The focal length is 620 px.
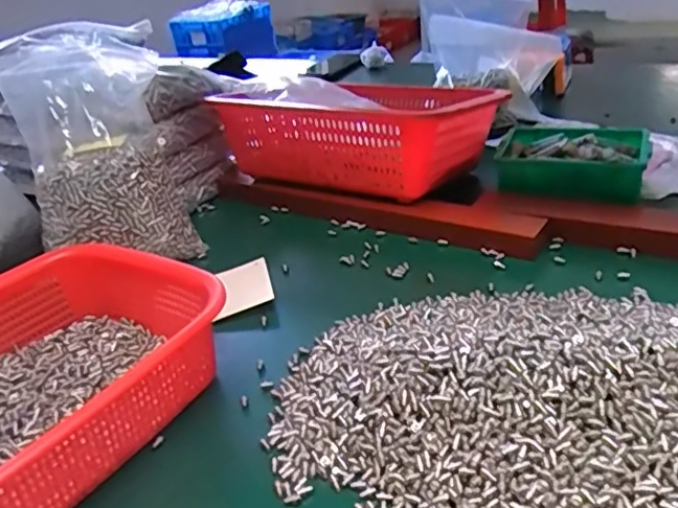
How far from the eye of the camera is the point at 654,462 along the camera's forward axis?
13.52 inches

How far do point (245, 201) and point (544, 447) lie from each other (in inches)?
20.21

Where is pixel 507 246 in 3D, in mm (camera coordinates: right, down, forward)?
(158, -7, 580)

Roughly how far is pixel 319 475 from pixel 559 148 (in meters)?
0.449

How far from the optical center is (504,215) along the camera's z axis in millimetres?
611

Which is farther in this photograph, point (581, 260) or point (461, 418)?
point (581, 260)

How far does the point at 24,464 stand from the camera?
0.330m

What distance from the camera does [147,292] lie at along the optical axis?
535 mm

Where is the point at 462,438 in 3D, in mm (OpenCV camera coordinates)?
(73, 109, 366)

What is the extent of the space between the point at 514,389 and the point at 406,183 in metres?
0.299

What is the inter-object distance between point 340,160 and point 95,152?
9.82 inches

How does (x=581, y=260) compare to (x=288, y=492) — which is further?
(x=581, y=260)

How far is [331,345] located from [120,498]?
0.181m

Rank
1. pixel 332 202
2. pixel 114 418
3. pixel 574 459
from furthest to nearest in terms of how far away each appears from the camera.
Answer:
1. pixel 332 202
2. pixel 114 418
3. pixel 574 459

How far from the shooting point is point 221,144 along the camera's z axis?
2.595 ft

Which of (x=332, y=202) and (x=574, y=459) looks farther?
(x=332, y=202)

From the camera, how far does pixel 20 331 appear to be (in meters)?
0.532

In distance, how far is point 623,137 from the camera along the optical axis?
66.5cm

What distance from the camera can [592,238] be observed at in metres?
0.580

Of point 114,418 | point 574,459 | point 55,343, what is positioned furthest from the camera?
point 55,343

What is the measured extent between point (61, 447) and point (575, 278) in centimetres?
41.8

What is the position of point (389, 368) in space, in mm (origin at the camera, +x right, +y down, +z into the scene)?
(34, 76, 415)

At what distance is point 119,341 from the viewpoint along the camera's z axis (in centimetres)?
51.7
